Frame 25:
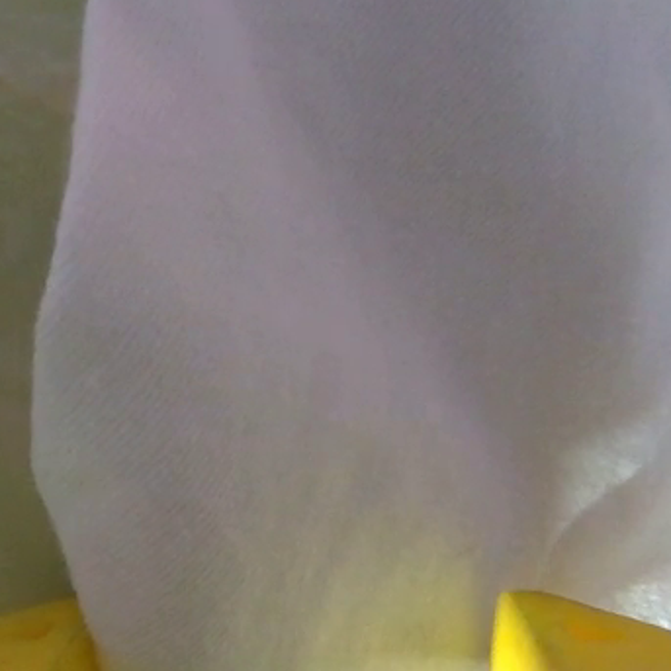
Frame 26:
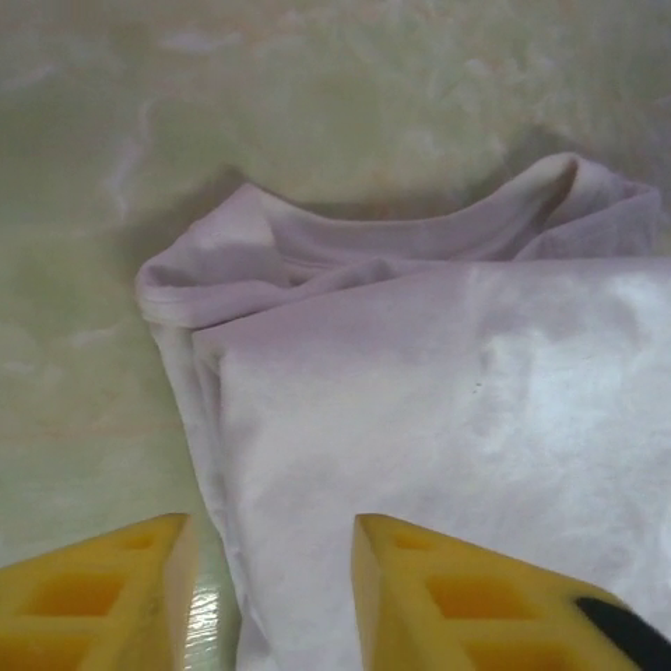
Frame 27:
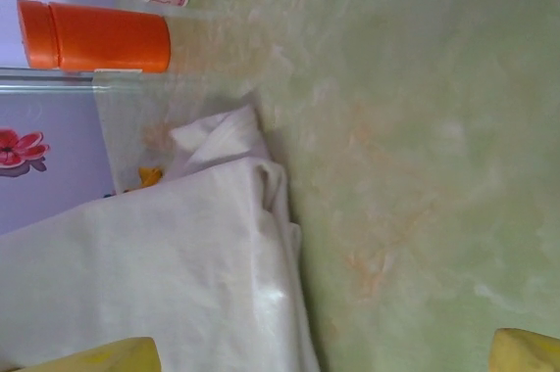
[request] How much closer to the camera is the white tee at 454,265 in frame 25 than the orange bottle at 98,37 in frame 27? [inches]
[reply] 9.3 inches
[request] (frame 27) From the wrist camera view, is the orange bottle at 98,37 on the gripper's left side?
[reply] yes
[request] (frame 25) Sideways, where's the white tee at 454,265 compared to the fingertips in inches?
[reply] right 0.6 inches
